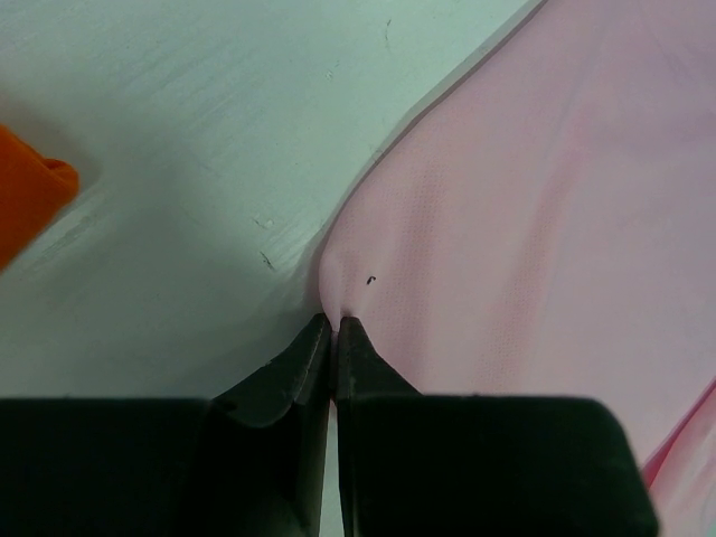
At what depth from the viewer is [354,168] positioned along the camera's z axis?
0.14 meters

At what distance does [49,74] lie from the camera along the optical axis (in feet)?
0.34

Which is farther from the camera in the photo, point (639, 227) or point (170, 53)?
point (639, 227)

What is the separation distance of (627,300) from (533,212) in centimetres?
8.8

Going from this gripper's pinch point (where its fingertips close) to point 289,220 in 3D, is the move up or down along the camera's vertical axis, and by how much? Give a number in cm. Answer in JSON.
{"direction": "up", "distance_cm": 3.4}

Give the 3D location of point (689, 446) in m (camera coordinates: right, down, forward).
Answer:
(0.217, 0.111, 0.279)

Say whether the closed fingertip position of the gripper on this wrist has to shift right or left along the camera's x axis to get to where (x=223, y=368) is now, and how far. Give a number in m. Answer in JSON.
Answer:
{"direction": "left", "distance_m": 0.036}

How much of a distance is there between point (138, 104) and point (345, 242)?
0.07m

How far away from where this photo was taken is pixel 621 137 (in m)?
0.19

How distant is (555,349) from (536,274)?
4.2 cm

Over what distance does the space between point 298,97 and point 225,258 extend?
0.171 ft

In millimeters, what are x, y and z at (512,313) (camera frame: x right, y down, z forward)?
(67, 16, 184)

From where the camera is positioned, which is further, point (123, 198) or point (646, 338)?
point (646, 338)

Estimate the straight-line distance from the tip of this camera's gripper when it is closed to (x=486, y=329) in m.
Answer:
0.07

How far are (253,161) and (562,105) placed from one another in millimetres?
125

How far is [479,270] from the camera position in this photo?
0.17 metres

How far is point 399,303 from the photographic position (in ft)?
0.52

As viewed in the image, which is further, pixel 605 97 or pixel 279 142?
pixel 605 97

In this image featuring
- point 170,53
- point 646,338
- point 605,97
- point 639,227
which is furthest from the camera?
point 646,338

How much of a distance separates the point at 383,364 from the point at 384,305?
5.6cm

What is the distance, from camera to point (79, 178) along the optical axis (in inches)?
4.34

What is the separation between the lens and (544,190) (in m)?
0.18

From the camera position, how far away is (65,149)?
0.352ft

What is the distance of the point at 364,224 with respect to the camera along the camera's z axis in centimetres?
14.6

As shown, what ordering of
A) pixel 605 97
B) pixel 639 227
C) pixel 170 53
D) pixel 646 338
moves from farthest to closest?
pixel 646 338
pixel 639 227
pixel 605 97
pixel 170 53

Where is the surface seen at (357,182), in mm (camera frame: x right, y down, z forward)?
(1, -30, 143)

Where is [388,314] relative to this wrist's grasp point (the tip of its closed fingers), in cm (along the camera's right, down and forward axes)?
(1.8, -0.3, 0.7)
